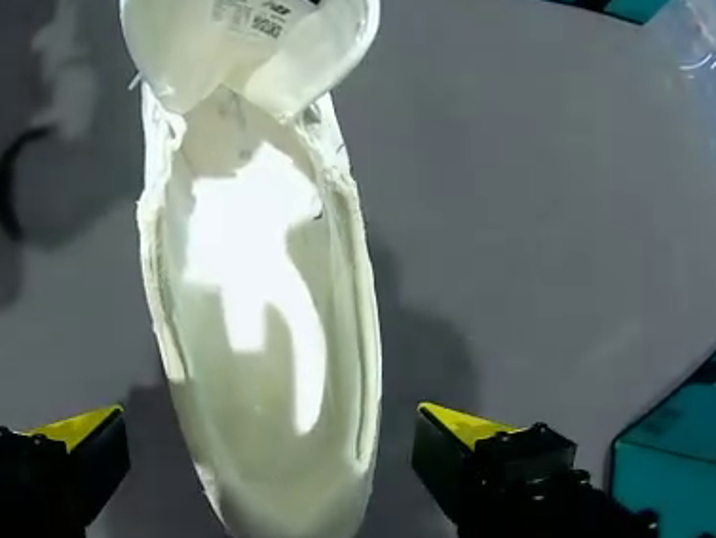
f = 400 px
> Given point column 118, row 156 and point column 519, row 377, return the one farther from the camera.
My answer is point column 519, row 377.
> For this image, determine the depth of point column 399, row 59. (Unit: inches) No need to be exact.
Estimated at 10 inches.
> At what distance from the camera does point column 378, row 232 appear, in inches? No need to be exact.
Roughly 9 inches from the viewpoint.
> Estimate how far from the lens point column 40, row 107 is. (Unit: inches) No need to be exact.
Approximately 8 inches.
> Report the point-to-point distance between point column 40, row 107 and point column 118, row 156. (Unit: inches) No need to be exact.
Roughly 3 inches.
